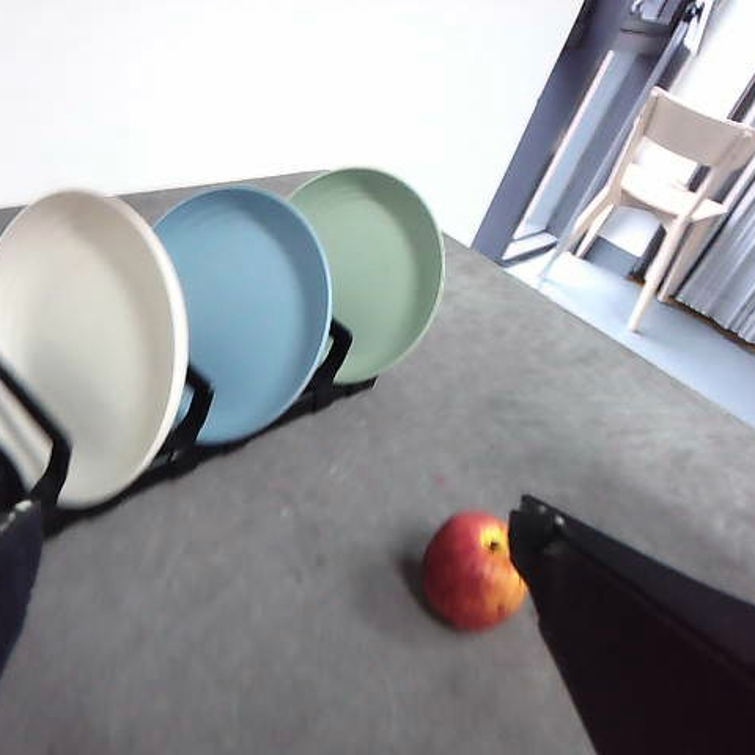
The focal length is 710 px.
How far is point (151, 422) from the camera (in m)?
0.444
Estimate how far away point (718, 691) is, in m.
0.082
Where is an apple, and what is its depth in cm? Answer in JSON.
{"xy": [475, 589], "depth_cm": 47.5}
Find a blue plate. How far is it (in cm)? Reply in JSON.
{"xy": [244, 250], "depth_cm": 57.2}
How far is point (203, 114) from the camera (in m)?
0.909
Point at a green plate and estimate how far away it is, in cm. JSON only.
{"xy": [381, 236], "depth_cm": 66.4}
